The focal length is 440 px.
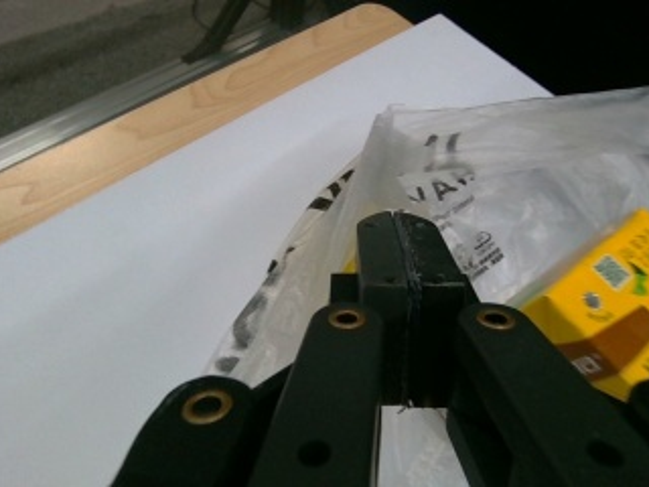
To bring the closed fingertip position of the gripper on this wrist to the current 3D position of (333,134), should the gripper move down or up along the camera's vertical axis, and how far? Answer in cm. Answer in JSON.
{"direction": "up", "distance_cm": 7.4}

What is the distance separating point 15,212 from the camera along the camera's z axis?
249mm

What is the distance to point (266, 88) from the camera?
0.333 metres

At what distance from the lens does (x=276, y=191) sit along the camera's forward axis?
260 mm

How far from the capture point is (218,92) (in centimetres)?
32.2

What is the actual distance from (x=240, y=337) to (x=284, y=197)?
0.295ft

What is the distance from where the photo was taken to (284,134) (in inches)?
11.18

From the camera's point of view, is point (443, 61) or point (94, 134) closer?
point (94, 134)

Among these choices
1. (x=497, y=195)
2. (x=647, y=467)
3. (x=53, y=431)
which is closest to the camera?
(x=647, y=467)

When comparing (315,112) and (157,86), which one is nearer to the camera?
(315,112)

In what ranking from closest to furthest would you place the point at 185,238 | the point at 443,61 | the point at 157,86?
the point at 185,238 < the point at 443,61 < the point at 157,86

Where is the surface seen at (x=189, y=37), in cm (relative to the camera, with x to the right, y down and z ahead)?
(-40.2, -61.7, 133.8)

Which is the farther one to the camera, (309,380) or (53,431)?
(53,431)

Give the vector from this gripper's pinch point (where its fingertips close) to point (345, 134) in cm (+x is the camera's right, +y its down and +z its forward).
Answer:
(-0.2, -7.4, 18.2)

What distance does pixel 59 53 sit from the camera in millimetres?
1213

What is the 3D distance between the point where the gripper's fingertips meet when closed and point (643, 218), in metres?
0.101

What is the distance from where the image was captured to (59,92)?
1148mm

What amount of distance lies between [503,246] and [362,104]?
139 millimetres

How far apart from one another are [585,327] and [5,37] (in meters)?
1.530

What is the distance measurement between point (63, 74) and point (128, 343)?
4.071 feet

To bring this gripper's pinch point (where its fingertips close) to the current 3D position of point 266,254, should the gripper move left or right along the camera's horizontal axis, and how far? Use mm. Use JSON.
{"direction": "left", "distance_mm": 47}

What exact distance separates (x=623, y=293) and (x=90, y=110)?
1.264 meters

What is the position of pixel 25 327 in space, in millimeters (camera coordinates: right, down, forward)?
(-132, 37, 202)

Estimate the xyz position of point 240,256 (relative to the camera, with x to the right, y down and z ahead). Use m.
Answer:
(-0.044, 0.007, 0.235)

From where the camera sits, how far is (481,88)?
1.131 ft

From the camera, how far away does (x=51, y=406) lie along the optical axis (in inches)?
7.39

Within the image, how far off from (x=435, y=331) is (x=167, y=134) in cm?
26.1
